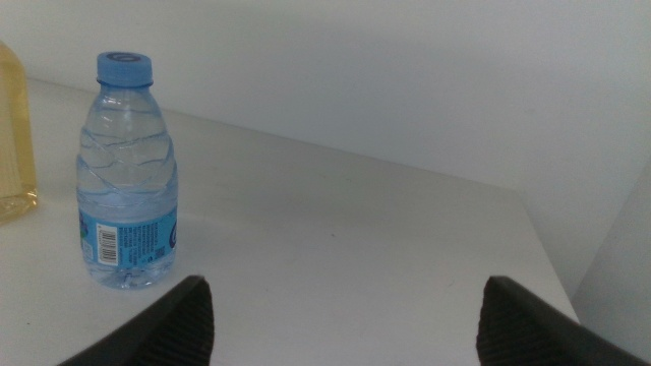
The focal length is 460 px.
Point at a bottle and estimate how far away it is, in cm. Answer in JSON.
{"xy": [127, 181], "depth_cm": 30.6}
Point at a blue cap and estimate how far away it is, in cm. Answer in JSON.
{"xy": [123, 66], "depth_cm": 28.2}
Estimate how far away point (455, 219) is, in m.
0.543
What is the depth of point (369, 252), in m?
0.446
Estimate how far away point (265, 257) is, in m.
0.407
